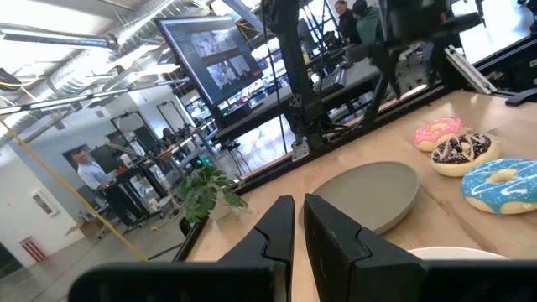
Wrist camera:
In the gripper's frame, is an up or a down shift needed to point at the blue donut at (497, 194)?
Move down.
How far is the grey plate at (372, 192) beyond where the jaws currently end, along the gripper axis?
30.4 cm ahead.
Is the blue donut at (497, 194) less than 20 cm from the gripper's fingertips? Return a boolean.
False
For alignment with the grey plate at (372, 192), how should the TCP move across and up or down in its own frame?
You'd move 15.6 cm to the right and 15.8 cm down.
